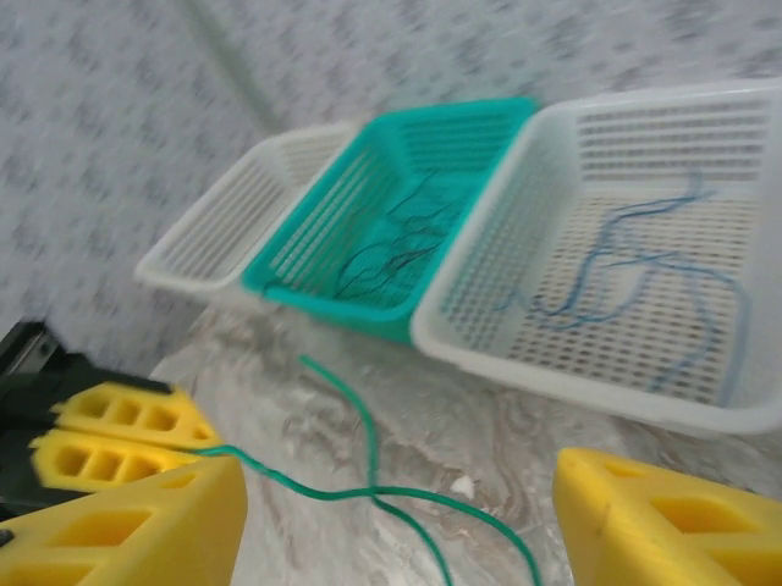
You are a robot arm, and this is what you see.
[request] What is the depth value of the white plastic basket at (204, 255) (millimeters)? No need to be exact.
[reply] 788 mm.
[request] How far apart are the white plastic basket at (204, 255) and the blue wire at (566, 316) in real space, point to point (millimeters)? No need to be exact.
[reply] 585 mm.
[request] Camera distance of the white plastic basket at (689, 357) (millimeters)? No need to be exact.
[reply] 389 mm.
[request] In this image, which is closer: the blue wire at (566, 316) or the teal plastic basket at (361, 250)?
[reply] The blue wire.
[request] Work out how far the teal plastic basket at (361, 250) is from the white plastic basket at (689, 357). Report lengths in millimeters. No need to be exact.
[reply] 427 mm.
